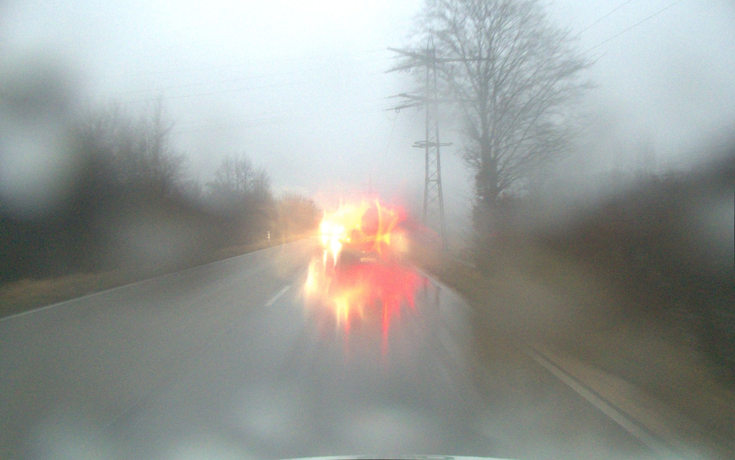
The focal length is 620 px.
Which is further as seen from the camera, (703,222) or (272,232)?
(272,232)

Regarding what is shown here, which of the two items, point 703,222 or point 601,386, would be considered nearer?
point 601,386

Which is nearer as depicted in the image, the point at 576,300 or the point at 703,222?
the point at 703,222

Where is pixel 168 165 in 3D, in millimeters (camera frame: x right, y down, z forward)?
(-10518, -2967, 31725)

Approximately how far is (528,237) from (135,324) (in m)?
12.3

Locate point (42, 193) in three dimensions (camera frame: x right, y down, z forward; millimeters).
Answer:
(-10337, -969, 19288)

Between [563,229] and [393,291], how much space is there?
5.21 metres

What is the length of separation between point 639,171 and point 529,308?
3.44m

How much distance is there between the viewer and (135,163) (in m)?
28.1

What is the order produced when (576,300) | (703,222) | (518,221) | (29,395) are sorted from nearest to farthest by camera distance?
(29,395)
(703,222)
(576,300)
(518,221)

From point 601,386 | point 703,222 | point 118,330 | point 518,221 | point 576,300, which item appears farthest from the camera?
point 518,221

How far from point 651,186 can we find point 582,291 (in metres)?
3.60

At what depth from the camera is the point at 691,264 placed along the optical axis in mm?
8697

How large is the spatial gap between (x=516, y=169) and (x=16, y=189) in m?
17.6

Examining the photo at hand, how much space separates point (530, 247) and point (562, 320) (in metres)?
8.08

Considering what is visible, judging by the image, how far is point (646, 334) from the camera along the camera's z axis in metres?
9.66

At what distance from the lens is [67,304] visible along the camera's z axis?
11649 mm

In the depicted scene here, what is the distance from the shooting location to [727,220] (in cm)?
799

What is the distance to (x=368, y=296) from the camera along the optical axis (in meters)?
17.5

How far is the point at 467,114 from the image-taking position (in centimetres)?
2609

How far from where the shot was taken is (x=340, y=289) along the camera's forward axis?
57.0 ft

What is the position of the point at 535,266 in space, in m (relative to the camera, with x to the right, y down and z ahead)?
(4.45, 1.04, 17.02)

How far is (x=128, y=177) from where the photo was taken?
27.8m
